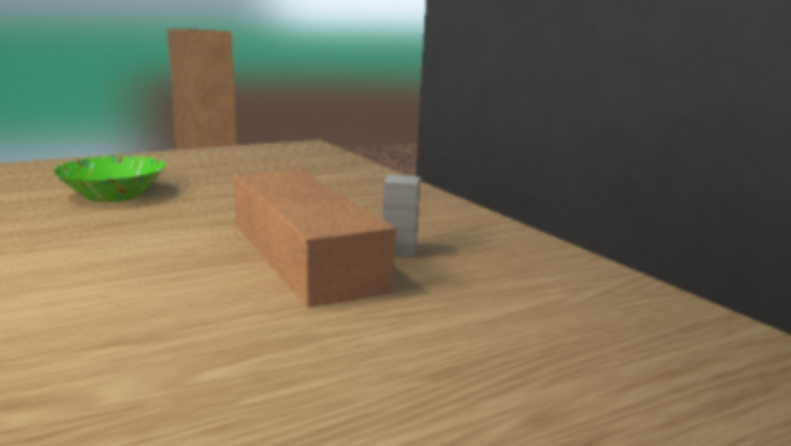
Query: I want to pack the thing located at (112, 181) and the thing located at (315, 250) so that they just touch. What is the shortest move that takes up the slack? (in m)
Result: 0.149
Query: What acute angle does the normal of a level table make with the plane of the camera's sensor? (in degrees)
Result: 18
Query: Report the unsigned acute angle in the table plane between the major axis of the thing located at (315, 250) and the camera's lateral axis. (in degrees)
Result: 62
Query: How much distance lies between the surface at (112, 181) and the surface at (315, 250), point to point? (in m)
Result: 0.372
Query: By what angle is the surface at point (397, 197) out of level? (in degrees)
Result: 90
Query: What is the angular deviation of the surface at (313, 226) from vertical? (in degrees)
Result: 89
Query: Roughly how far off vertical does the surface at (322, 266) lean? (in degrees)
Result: 0
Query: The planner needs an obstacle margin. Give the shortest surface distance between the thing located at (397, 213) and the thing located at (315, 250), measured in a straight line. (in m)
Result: 0.033
